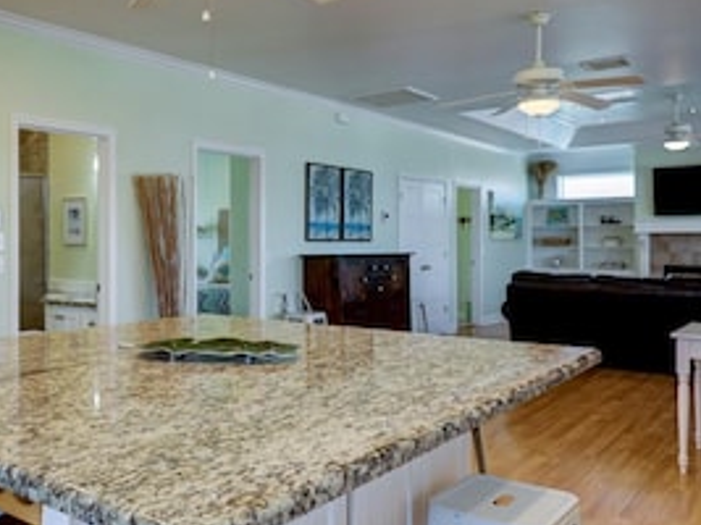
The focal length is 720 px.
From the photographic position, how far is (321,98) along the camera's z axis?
21.7 ft

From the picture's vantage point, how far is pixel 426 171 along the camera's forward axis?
8608mm

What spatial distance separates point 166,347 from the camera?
2.03 metres

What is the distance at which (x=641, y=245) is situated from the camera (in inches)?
417

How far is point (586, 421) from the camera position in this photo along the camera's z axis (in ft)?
16.4

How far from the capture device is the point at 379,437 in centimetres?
122

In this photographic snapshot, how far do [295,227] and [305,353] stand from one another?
437 cm

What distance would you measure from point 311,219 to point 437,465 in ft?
15.2

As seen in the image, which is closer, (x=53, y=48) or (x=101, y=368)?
(x=101, y=368)

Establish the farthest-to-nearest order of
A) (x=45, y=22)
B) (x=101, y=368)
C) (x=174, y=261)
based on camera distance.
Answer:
(x=174, y=261) → (x=45, y=22) → (x=101, y=368)

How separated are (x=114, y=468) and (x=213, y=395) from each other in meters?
0.52

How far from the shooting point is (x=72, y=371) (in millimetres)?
1753

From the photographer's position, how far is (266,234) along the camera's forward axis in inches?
239

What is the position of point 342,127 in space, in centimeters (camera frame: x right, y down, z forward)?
(-12, -133, 702)

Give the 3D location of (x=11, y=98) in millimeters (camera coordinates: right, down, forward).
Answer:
(-2024, -976, 4018)

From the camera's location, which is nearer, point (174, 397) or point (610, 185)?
point (174, 397)

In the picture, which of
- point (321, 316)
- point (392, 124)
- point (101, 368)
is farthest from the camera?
point (392, 124)

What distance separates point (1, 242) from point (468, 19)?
122 inches

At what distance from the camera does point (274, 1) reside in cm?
395

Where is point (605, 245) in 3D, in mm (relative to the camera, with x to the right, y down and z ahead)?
(3671, -282, 11206)

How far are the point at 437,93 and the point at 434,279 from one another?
110 inches

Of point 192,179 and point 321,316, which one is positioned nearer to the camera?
point 192,179

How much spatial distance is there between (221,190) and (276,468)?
6.62 m
